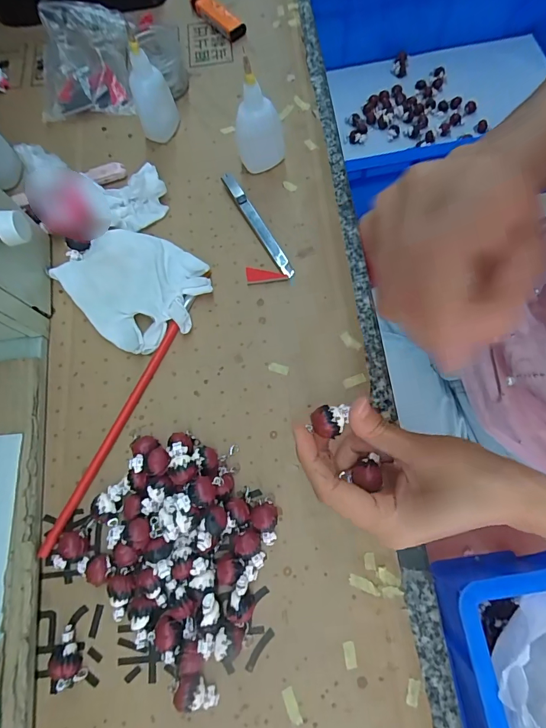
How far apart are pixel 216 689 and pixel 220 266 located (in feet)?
1.065

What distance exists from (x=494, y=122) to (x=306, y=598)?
0.824 meters

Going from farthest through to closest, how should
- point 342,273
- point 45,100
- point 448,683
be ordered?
1. point 45,100
2. point 342,273
3. point 448,683

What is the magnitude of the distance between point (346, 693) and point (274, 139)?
0.444m

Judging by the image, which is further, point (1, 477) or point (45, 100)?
point (45, 100)

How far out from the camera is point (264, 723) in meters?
0.266

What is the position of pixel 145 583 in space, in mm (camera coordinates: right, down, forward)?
(-87, 151, 276)

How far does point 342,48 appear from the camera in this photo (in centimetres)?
70.9

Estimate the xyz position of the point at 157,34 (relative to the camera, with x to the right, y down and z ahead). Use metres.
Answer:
(-0.123, -0.351, 0.410)

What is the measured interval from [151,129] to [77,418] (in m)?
0.303

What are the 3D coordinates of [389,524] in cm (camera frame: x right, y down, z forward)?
(6.3, 8.5, 20.9)

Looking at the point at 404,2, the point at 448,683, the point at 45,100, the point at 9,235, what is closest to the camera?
the point at 448,683

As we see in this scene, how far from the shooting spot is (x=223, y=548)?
29.7 centimetres

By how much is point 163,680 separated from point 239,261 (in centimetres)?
32.7

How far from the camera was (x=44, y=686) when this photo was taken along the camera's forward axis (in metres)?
0.280

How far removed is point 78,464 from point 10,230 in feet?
0.617

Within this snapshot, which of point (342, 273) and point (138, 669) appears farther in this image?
point (342, 273)

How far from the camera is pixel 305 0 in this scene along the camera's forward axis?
46.9 centimetres

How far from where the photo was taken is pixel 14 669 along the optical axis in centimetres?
26.9

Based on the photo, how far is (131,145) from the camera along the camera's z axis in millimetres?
422

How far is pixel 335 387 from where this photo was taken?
32.4cm

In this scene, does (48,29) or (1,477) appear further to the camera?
(48,29)

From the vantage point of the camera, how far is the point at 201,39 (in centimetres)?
45.6
